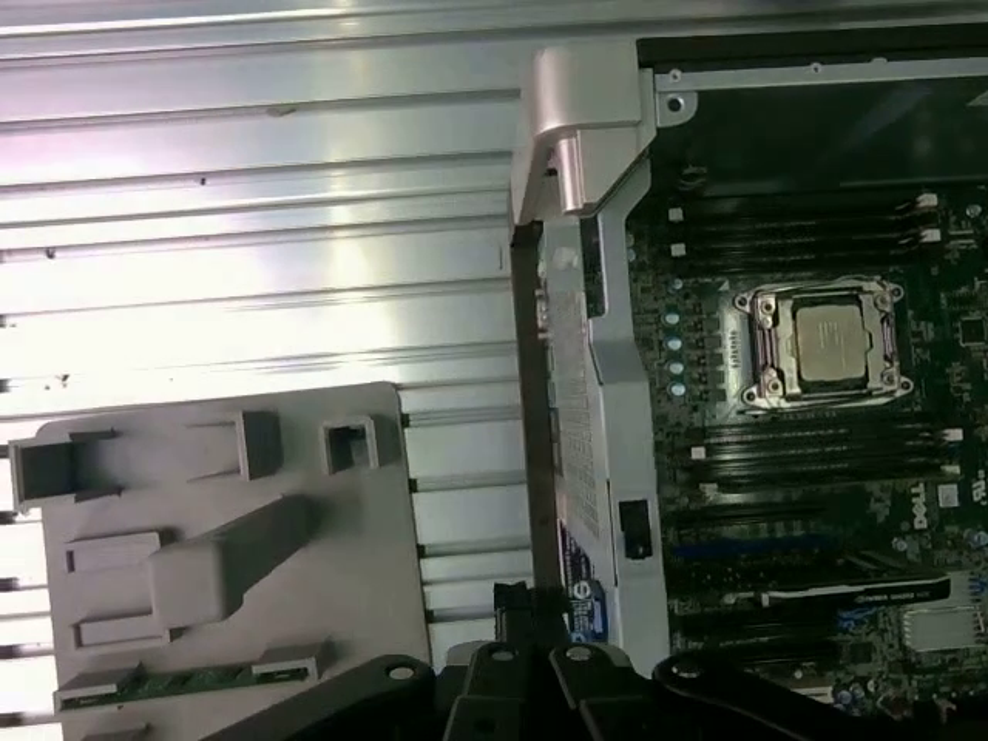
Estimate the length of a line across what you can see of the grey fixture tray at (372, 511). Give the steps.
Actual size ≈ 21.7 cm
Edges: (49, 589), (417, 541)
Apparent size = √((417 - 49)² + (589 - 541)²) = 371 px
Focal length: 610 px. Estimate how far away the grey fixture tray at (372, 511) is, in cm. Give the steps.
Distance = focal length · actual size / apparent size = 610 · 21.7 / 371 = 35.7 cm
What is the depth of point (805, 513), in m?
0.355
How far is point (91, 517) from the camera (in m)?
0.356
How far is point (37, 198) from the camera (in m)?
0.371
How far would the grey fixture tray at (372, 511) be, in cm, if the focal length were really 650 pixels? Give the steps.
Distance = focal length · actual size / apparent size = 650 · 21.7 / 371 = 38.0 cm
